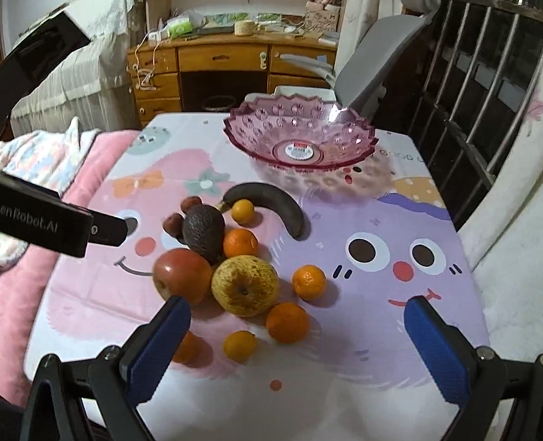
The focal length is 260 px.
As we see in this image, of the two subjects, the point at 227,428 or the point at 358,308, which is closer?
the point at 227,428

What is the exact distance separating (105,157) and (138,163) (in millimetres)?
369

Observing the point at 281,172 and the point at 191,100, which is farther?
the point at 191,100

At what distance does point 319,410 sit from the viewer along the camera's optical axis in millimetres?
215

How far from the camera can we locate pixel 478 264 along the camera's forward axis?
0.312m

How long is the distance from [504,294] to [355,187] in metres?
0.307

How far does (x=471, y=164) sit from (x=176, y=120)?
28.69 inches

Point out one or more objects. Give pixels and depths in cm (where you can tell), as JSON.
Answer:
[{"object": "dark avocado", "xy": [204, 232], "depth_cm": 30.9}, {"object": "grey chair", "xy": [364, 58]}, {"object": "yellow spotted pear", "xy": [246, 285], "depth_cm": 25.7}, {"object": "red apple", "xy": [181, 276], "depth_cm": 26.0}, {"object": "blackened banana", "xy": [269, 202], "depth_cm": 38.2}, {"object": "empty pink glass bowl", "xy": [301, 134]}]

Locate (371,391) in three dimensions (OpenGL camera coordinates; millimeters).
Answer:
(105, -189, -225)

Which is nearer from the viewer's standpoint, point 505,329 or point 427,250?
point 505,329

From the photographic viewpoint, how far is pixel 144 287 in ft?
1.003

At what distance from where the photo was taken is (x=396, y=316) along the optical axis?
284 millimetres

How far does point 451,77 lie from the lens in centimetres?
54.1

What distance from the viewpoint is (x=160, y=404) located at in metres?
0.212

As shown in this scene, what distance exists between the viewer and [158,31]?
1165 millimetres

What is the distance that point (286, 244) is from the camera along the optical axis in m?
0.357

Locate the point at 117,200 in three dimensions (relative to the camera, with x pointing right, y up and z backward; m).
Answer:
(-0.278, 0.036, -0.407)

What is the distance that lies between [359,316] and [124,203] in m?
0.409
